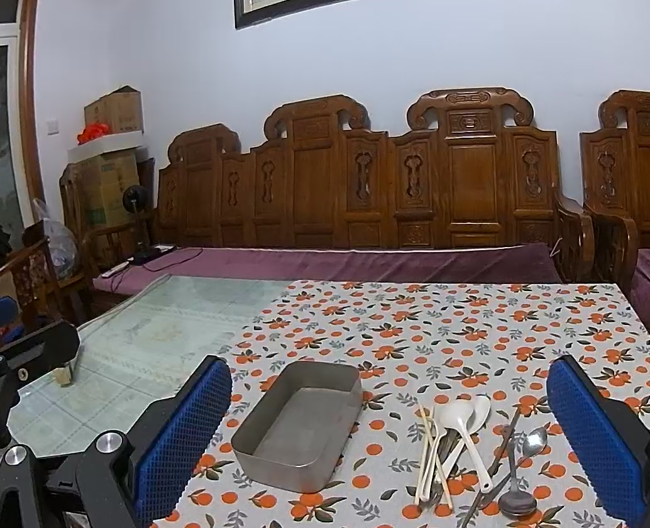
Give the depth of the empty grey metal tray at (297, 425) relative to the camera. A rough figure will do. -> 53 centimetres
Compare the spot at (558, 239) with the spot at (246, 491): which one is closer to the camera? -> The spot at (246, 491)
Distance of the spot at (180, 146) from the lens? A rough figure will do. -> 207 centimetres
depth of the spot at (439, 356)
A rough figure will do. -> 64 centimetres
